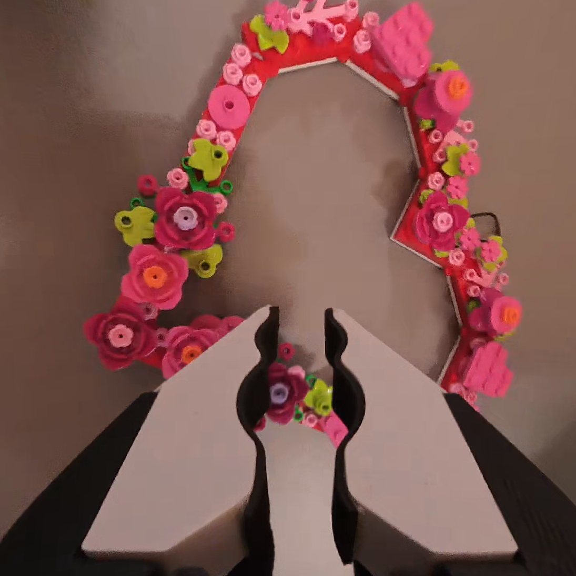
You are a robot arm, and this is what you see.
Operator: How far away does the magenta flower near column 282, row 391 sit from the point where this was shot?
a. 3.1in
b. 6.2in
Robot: b
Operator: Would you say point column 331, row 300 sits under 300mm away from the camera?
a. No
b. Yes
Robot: b
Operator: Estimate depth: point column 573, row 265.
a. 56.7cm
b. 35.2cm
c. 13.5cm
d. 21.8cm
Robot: d
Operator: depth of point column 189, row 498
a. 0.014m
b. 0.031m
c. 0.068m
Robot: c
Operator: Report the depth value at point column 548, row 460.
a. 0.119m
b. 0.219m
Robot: b
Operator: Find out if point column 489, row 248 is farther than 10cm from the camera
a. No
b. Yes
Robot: b
